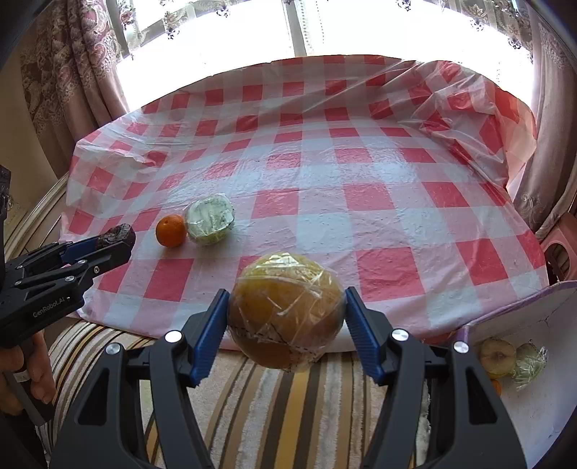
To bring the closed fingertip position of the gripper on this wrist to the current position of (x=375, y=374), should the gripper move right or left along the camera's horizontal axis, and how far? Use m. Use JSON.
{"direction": "right", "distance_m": 0.030}

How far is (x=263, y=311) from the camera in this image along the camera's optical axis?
0.302 feet

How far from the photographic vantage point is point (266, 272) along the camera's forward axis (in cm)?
10.2

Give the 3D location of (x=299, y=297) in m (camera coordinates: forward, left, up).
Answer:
(0.094, -0.005, -0.026)

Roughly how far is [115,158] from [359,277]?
1.867ft

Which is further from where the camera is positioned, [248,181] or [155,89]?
[155,89]

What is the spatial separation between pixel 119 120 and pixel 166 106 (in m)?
0.155

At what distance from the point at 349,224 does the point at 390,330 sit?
0.521ft

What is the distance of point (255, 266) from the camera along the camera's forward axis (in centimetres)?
11.0

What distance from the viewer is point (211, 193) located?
12.55 inches

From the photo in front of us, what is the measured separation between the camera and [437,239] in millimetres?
192

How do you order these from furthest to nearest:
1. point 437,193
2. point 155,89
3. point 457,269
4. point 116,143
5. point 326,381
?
1. point 155,89
2. point 116,143
3. point 437,193
4. point 457,269
5. point 326,381

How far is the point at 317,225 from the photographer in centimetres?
23.4

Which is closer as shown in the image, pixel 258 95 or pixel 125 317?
pixel 125 317

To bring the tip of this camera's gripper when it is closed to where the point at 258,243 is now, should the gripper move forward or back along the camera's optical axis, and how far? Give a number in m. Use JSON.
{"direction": "forward", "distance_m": 0.102}

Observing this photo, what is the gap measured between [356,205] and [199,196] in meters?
0.229

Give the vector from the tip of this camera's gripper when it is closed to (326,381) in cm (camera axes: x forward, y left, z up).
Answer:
(0.2, -2.6, -6.4)

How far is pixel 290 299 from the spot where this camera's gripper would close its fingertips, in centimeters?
3.8

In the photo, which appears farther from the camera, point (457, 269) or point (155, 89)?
point (155, 89)

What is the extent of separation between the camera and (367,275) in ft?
0.601

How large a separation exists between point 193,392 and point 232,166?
0.345m

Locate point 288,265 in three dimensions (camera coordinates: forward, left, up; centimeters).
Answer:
(10.5, 0.0, -1.3)

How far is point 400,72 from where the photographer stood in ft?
1.245

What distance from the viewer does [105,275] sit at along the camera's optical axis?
0.241m

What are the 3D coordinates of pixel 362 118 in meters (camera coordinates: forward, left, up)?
(0.454, -0.179, 0.282)

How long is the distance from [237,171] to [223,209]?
0.462ft

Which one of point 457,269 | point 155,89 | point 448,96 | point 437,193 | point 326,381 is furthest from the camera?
point 155,89
